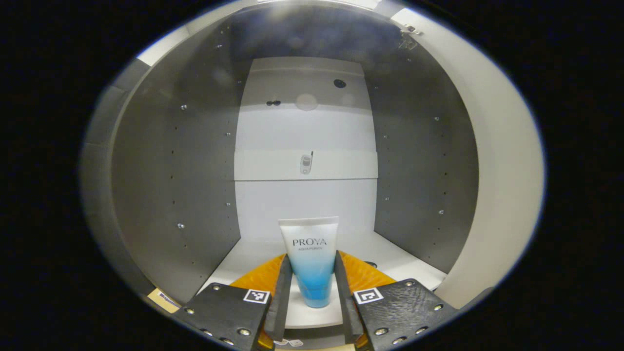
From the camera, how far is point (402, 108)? 26.1 centimeters
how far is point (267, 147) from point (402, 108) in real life 33.2 centimeters
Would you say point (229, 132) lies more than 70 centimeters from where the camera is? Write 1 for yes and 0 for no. 0
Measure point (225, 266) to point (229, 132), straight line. 32.8 centimeters
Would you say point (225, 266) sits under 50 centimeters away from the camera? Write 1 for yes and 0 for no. 1
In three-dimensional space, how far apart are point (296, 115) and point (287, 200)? 24.7 centimeters
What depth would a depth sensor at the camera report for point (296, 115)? 37.6 centimeters
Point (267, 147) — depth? 36.9 centimeters
